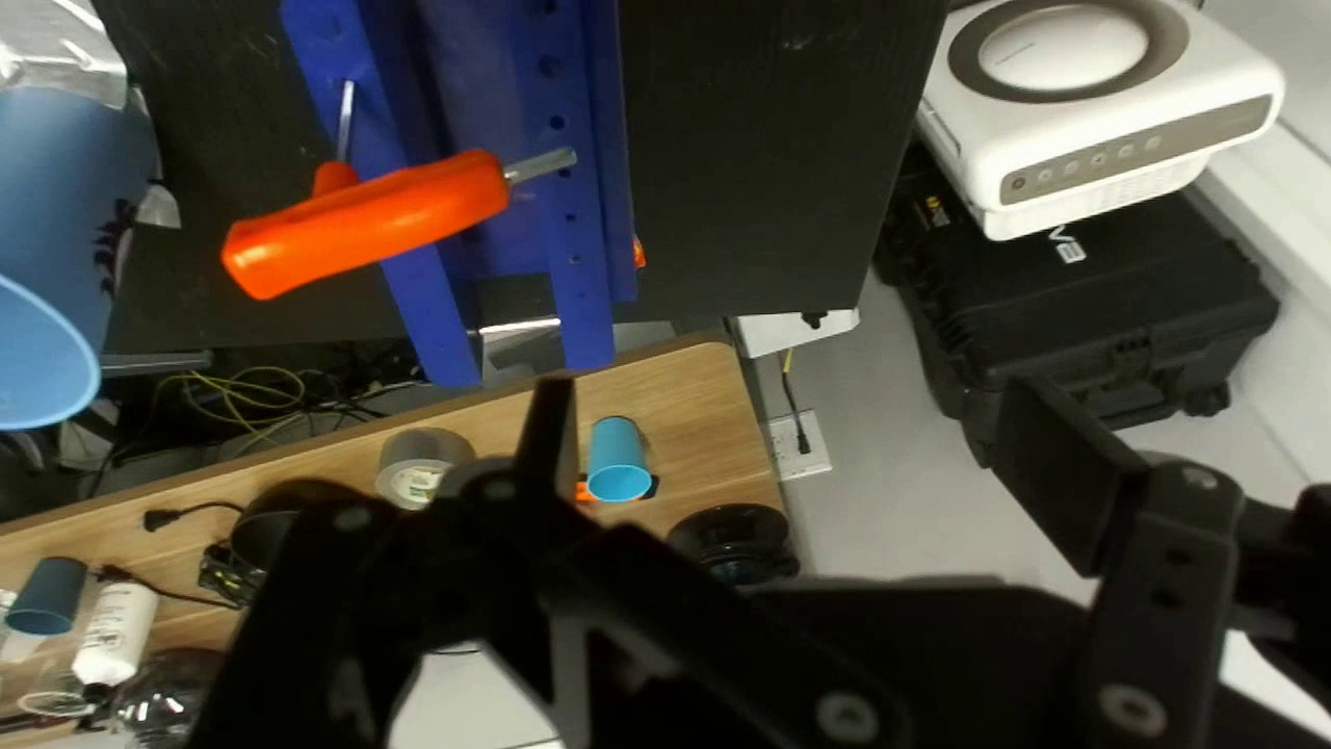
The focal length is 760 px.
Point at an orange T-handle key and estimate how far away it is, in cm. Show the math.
Pixel: (365, 222)
Endpoints: (220, 259), (499, 161)
Size in pixels = √((499 - 220)² + (259 - 161)²) = 296 px
Physical size ≈ 7.4 cm
Distance from the camera = focal length × physical size / size in pixels = 760 × 7.4 / 296 = 19.0 cm
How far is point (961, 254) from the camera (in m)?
1.24
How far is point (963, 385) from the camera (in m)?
1.18
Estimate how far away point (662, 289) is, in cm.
45.5
